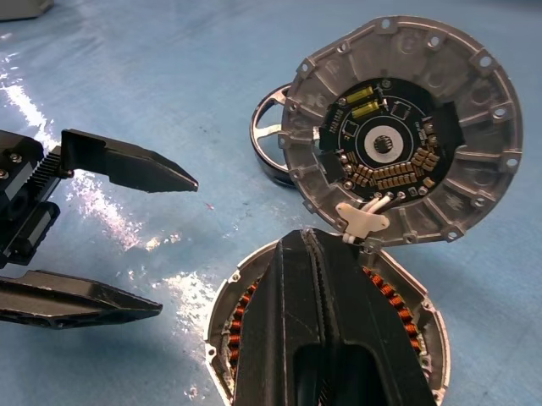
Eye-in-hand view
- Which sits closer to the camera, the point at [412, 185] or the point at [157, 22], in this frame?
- The point at [412, 185]
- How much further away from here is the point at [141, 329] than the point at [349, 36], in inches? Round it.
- Approx. 2in
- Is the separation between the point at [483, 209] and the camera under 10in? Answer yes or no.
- Yes
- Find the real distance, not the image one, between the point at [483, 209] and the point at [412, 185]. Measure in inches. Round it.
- Approx. 1in
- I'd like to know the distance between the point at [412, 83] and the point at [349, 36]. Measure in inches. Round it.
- Approx. 1in
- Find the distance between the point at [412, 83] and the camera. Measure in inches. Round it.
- Approx. 5in
